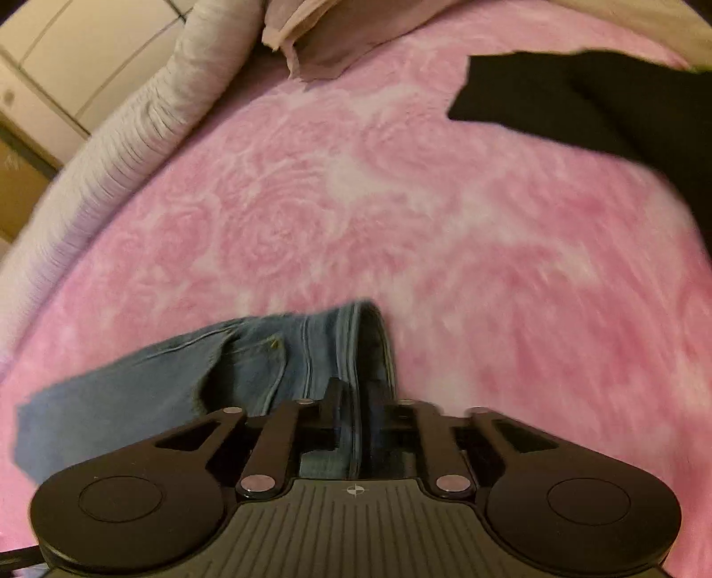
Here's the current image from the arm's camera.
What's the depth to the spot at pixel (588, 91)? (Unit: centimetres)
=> 16.9cm
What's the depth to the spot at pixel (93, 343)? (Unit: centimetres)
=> 33.5cm
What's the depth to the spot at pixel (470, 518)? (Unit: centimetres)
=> 4.6cm
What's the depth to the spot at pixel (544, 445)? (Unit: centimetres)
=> 6.6cm
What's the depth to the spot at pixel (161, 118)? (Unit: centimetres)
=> 39.8cm
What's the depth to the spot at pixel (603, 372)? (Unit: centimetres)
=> 11.8cm
